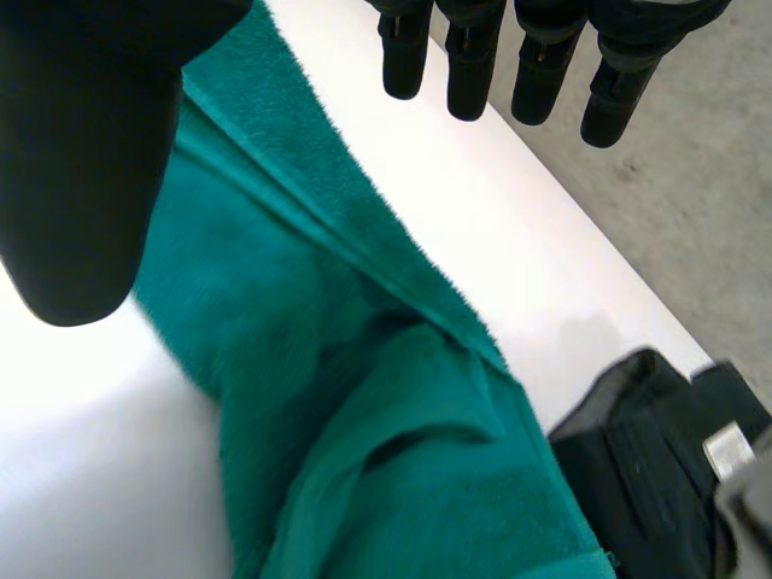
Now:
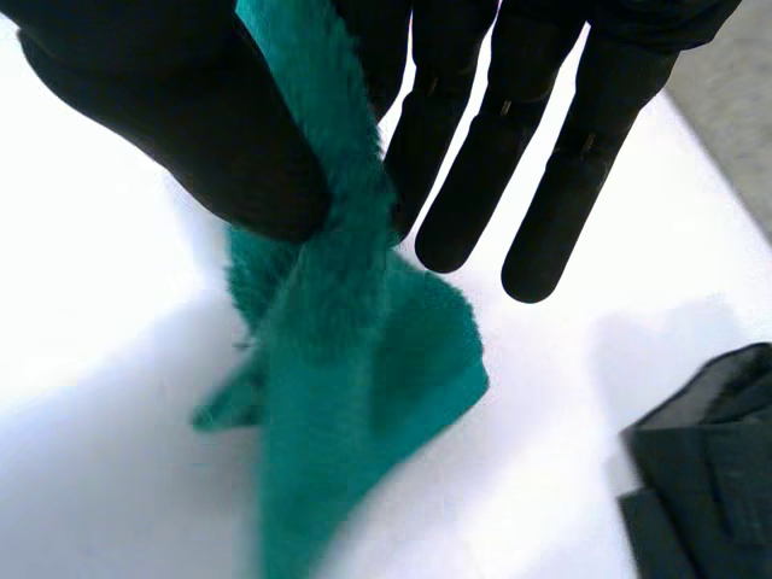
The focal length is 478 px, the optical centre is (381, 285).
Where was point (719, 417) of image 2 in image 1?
[618, 419]
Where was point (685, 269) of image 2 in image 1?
[568, 293]
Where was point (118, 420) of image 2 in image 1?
out of view
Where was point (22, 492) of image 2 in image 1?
out of view
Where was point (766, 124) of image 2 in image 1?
[611, 167]
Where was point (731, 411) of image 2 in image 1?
[627, 415]
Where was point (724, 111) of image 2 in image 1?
[577, 158]
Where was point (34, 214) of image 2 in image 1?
out of view
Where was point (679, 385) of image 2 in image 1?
[579, 399]
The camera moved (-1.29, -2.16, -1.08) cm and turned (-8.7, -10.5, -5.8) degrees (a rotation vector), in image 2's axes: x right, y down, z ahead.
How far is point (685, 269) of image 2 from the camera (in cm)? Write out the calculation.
In image 1: (568, 293)
Lens distortion: small
With the camera's turn undone = (568, 293) rotated by (8.7, 10.5, 5.8) degrees = (682, 243)
Disparity in y = 243 - 269 = -26 px
Pixels from centre = 243 - 285 = -42 px
Depth = (focal length · move down - pixels from centre · move ahead) / disparity = (478 · (-2.16) - (-42) · (-1.08)) / (-26) = (-1032.48 - 45.36) / (-26) = -1077.84 / (-26) = 41.5 cm
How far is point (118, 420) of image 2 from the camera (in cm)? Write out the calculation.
In image 1: out of view, so can't triangulate
Depth by eye ≈ 18.1 cm
